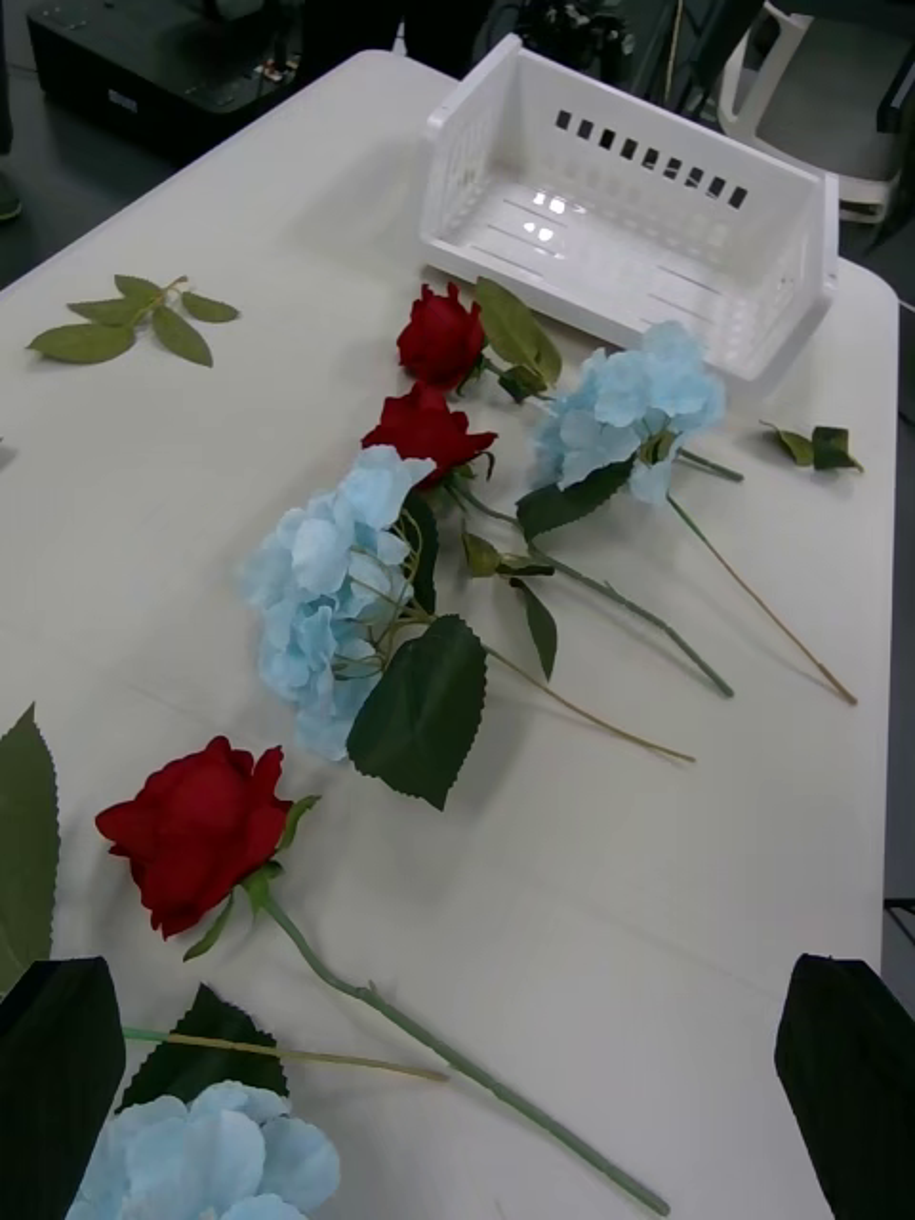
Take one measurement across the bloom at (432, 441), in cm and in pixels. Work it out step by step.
True size ≈ 6.6 cm
Opposite edges: (383, 405), (463, 464)
Apparent size = √((463 - 383)² + (464 - 405)²) = 99 px
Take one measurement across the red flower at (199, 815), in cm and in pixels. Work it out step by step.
True size ≈ 6.2 cm
Opposite edges: (164, 768), (245, 876)
Apparent size = √((245 - 164)² + (876 - 768)²) = 135 px
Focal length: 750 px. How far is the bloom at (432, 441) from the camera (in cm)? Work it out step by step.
Distance = focal length × true size / apparent size = 750 × 6.6 / 99 = 50.0 cm
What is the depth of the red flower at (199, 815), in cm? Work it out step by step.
Distance = focal length × true size / apparent size = 750 × 6.2 / 135 = 34.4 cm
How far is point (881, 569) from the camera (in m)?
0.62
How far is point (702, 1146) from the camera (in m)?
0.36
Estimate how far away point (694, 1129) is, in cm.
36.1
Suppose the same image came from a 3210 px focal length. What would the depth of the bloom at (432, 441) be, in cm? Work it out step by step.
Distance = focal length × true size / apparent size = 3210 × 6.6 / 99 = 214.0 cm
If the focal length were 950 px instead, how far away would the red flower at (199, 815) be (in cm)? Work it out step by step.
Distance = focal length × true size / apparent size = 950 × 6.2 / 135 = 43.6 cm
